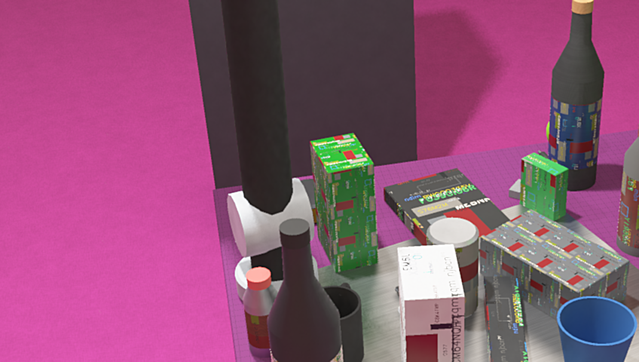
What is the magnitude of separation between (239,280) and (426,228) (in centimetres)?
28.8

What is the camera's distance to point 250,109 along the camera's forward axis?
48.57 inches

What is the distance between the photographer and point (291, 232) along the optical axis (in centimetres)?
99.5

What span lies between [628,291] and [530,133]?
2048mm

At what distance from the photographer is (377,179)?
1.656 meters

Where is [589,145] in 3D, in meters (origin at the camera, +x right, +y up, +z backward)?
(0.409, 0.054, -1.545)

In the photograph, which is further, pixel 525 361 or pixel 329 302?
pixel 525 361

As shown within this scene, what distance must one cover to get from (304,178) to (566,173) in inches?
16.87

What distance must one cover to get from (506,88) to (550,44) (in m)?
0.426

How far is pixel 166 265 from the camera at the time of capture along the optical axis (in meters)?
2.868

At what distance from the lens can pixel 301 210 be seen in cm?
132.9

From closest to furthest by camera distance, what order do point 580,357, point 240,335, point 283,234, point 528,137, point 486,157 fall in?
point 283,234 → point 580,357 → point 240,335 → point 486,157 → point 528,137

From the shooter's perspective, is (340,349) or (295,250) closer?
(295,250)

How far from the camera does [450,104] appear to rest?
141.18 inches

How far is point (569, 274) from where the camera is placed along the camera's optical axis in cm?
129.9

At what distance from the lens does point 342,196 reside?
1.381m

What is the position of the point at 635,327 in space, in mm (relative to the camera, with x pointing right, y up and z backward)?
(366, -170, -1182)

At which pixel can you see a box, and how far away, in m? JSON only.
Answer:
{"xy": [543, 186], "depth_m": 1.501}
